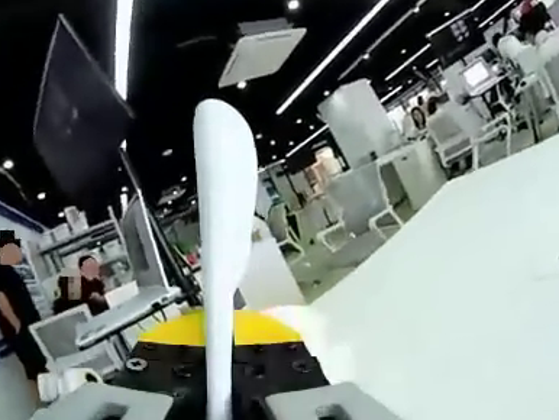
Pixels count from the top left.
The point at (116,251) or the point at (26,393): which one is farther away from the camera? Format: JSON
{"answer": "point at (116,251)"}
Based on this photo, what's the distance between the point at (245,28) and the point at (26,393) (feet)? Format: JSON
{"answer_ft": 13}
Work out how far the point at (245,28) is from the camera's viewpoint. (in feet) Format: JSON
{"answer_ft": 9}
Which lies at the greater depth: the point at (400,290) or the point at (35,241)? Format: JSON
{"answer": "point at (35,241)"}
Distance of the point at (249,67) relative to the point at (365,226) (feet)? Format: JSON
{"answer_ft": 7}
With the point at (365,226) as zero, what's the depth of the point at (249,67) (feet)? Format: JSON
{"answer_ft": 3}
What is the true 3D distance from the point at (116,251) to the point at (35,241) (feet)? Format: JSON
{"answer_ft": 5}
